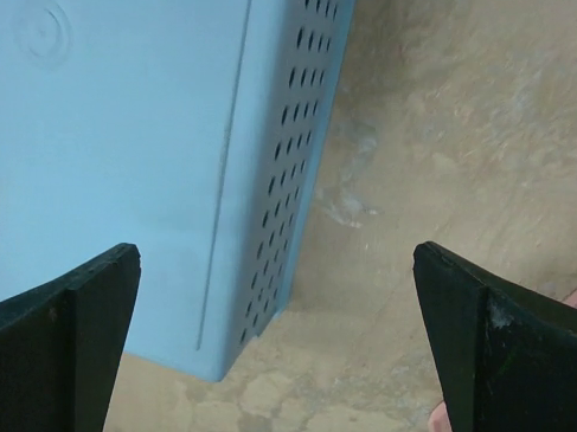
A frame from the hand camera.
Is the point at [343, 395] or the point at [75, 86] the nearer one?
point at [75, 86]
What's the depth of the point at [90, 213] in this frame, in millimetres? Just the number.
194
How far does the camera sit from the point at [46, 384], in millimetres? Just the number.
91
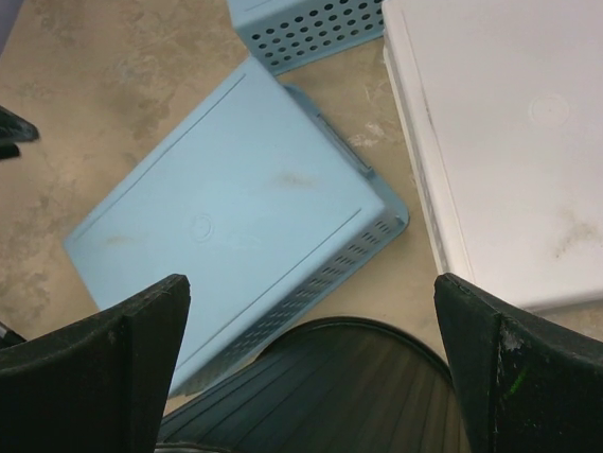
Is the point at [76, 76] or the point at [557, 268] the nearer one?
point at [557, 268]
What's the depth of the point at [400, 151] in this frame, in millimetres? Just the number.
409
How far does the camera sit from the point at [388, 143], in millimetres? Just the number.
414
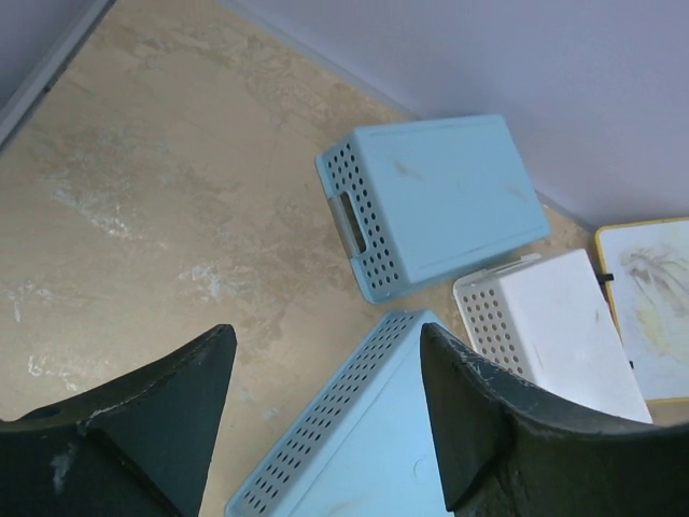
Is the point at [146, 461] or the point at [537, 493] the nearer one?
point at [537, 493]
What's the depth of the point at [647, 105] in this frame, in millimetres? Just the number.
561
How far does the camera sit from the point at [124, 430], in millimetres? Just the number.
73
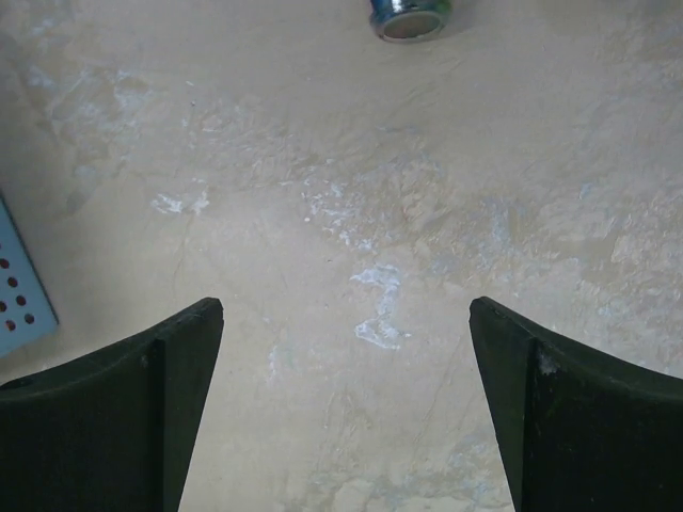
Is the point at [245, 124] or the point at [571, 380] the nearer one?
point at [571, 380]
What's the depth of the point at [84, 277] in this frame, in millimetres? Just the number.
324
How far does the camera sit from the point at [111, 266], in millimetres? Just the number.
317
